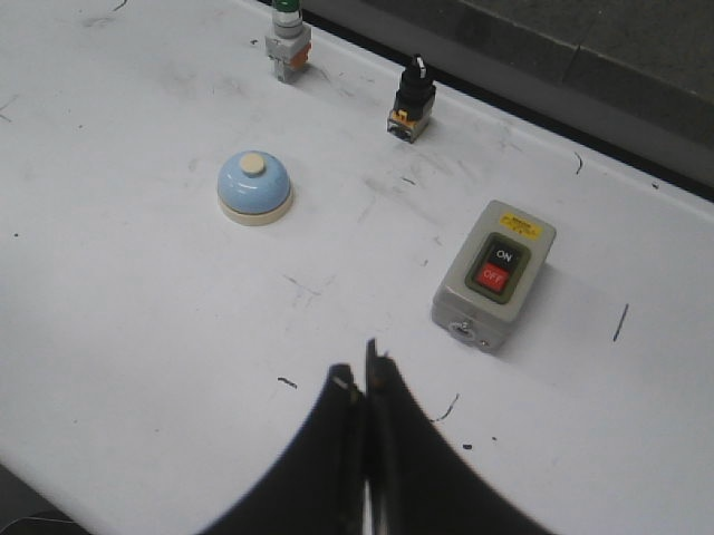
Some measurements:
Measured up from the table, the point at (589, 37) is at 97 millimeters.
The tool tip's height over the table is 261 millimeters.
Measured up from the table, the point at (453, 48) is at 37 millimeters.
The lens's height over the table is 376 millimeters.
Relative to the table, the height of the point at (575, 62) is 82 millimeters.
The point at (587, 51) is 95 millimeters above the table.
